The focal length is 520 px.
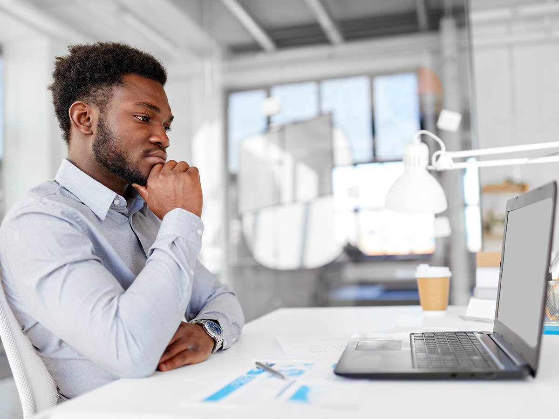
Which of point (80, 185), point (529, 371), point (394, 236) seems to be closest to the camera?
point (529, 371)

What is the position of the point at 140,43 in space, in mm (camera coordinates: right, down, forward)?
(-887, -1059, 3328)

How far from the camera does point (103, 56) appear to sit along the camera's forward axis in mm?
1456

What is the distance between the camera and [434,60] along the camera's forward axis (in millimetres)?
3281

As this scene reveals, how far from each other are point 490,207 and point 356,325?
1837 millimetres

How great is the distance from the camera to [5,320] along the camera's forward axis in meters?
1.06

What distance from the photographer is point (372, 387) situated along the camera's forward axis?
0.82m

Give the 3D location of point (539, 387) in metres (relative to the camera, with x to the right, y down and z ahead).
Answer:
(0.40, 0.27, 0.80)

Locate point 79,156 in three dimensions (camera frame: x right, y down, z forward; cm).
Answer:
(-53, -14, 139)

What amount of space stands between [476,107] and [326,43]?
1.08m

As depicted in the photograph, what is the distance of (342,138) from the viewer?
11.1 feet

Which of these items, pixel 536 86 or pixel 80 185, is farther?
pixel 536 86

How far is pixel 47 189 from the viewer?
1.26 meters

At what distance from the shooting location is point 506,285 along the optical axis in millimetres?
1104

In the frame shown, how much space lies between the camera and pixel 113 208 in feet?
4.36

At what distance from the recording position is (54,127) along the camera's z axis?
268 centimetres

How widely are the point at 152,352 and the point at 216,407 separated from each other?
24cm

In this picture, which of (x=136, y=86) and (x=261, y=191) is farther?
(x=261, y=191)

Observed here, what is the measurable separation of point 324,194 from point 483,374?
262cm

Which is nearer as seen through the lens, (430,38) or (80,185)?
(80,185)

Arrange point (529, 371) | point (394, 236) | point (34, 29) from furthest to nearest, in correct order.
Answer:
point (394, 236), point (34, 29), point (529, 371)

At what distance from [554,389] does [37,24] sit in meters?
2.79

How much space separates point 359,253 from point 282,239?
53 cm
